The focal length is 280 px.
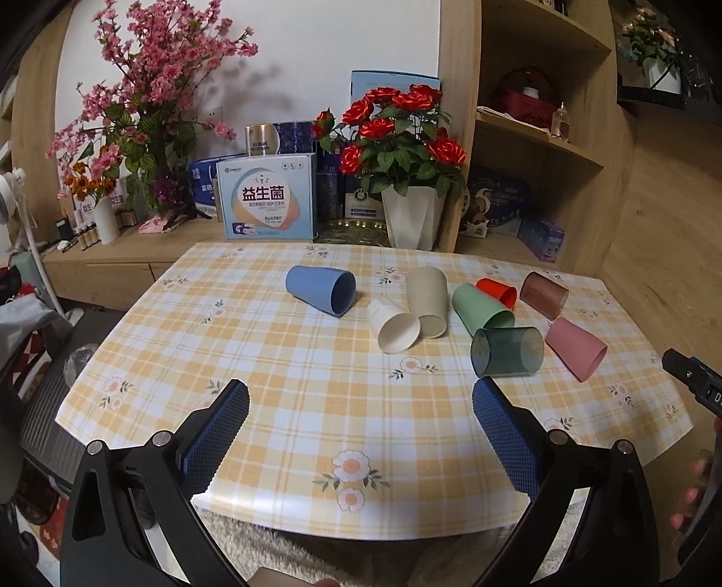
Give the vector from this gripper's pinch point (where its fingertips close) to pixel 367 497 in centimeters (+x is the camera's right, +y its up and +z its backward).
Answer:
(0.8, -16.0, -9.3)

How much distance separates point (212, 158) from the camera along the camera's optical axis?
87.0 centimetres

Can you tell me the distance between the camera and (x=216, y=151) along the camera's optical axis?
0.864 m

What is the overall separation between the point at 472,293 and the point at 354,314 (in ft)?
0.645

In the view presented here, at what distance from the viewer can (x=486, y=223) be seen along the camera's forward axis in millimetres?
811

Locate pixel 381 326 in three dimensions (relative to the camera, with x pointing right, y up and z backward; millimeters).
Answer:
(29, -35, -361)

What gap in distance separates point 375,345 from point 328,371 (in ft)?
0.272

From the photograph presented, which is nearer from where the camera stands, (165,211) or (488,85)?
(488,85)

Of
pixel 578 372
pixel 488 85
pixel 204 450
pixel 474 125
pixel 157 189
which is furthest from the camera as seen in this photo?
pixel 157 189

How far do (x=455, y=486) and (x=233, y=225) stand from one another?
804 millimetres

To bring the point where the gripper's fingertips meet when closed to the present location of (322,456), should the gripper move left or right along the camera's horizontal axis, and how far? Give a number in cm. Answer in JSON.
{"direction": "left", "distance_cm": 3.9}

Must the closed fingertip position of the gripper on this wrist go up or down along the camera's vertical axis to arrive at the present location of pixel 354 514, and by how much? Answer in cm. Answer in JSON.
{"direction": "down", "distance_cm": 17.1}

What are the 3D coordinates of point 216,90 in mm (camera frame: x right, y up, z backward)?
(-536, 788, -714)

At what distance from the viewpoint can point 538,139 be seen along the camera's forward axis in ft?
1.655

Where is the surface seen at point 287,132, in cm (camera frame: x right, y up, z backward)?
(-20.7, 48.2, -68.0)

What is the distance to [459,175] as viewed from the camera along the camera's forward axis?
0.531 m

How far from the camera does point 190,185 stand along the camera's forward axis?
33.38 inches

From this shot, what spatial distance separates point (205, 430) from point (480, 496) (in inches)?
11.07

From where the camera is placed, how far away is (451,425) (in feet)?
0.966

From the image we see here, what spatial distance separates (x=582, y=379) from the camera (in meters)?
0.324

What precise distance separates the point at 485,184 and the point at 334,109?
1.809 ft

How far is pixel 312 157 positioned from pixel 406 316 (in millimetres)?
509

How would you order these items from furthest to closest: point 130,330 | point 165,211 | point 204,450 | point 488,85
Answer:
point 165,211 → point 488,85 → point 130,330 → point 204,450

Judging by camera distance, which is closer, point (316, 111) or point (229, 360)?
point (229, 360)

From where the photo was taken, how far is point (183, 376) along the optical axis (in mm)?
323

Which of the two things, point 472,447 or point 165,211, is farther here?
point 165,211

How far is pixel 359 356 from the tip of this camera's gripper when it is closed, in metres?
0.255
